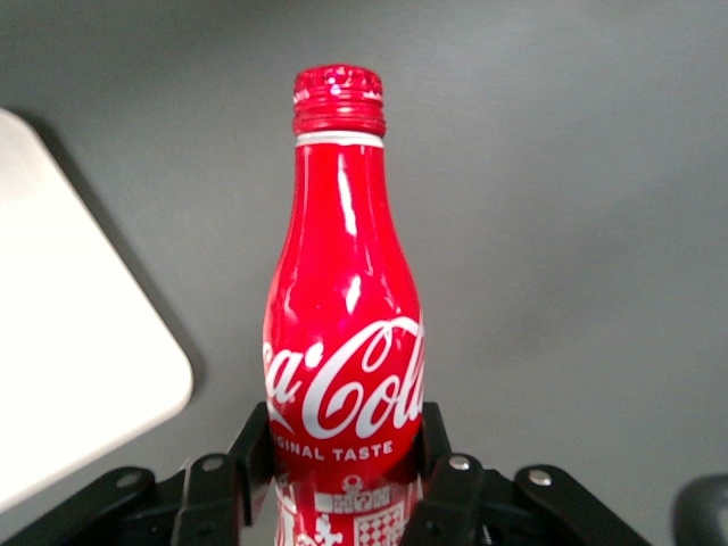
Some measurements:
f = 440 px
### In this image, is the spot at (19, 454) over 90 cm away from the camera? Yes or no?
No

